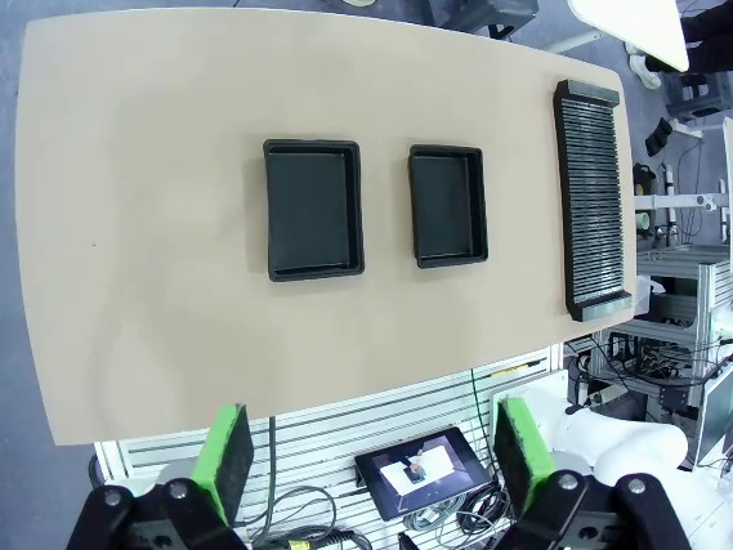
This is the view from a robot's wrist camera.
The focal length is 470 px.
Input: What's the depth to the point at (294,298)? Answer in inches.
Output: Approximately 25.7 inches.
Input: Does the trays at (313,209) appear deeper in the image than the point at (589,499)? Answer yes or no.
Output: yes
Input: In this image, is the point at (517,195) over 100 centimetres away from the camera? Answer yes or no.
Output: no
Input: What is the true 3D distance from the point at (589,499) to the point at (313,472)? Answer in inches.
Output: 32.4 inches
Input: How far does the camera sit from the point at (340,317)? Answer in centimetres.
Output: Looks like 68.5 centimetres.
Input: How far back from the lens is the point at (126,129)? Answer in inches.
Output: The depth is 21.1 inches.
